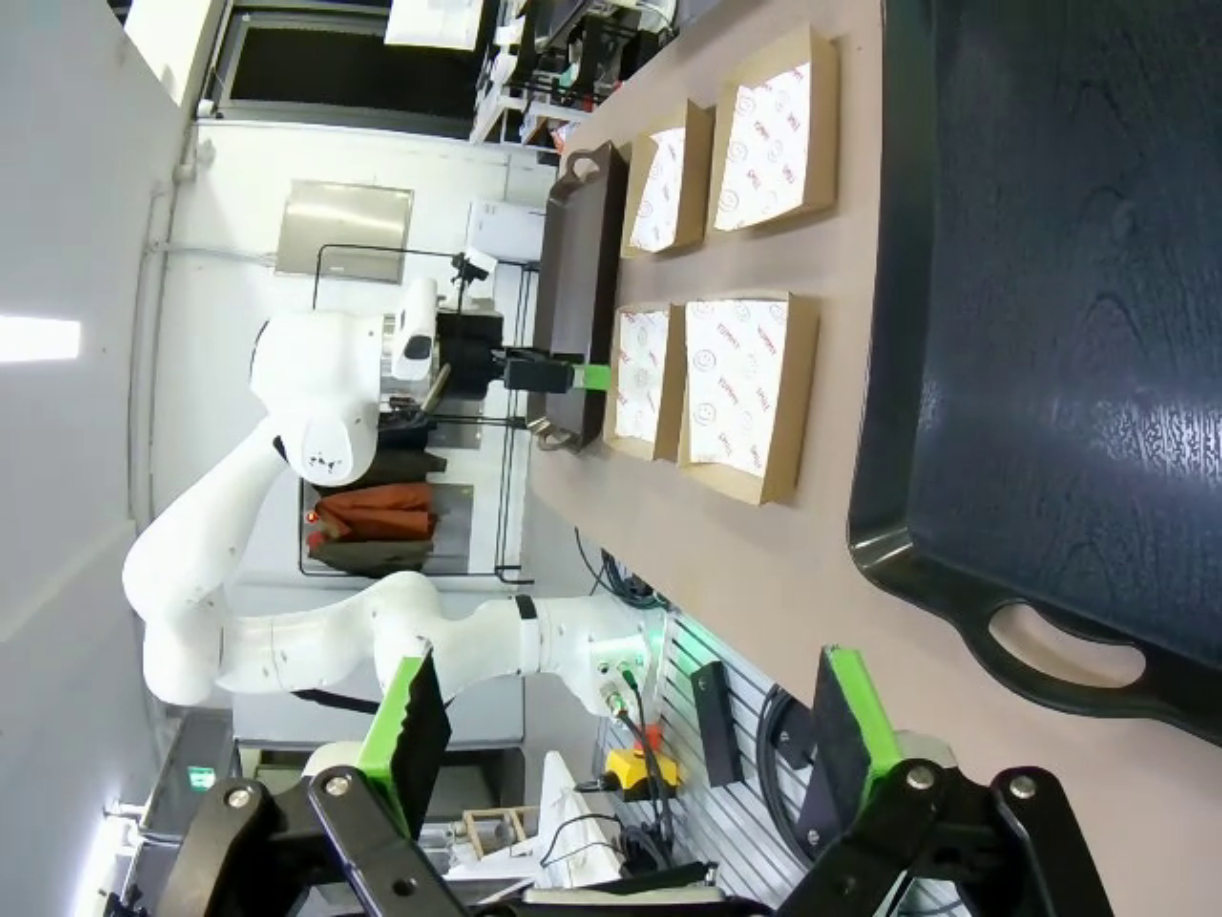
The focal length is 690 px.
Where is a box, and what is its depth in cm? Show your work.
Pixel: (774, 486)
Endpoints: (743, 501), (752, 293)
Apparent size = √((752 - 743)² + (501 - 293)²) = 208 px
Real size ≈ 15.1 cm
Depth = focal length · real size / apparent size = 690 · 15.1 / 208 = 50.1 cm
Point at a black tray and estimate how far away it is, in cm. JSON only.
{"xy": [1041, 457], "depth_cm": 27.5}
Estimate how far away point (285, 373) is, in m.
0.592
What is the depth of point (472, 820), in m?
3.437
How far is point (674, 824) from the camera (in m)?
0.874
